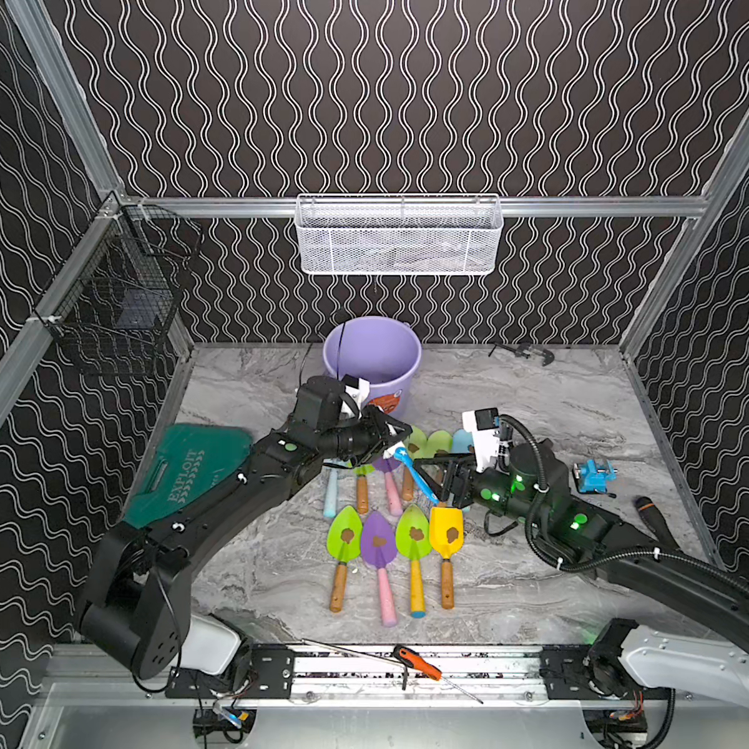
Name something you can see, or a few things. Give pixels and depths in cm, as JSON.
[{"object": "lime front trowel wooden handle", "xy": [345, 534], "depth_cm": 90.5}, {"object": "lime front trowel yellow handle", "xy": [412, 532], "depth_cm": 90.7}, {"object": "small blue clamp tool", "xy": [595, 474], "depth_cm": 92.8}, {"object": "green plastic tool case", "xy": [188, 450], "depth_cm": 96.9}, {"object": "black orange screwdriver handle", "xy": [648, 515], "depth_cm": 90.9}]
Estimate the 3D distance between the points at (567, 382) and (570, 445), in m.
0.20
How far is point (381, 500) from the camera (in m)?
0.96
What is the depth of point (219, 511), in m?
0.51
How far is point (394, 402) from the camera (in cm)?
100.4
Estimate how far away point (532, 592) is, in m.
0.85
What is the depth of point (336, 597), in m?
0.81
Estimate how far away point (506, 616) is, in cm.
82.0
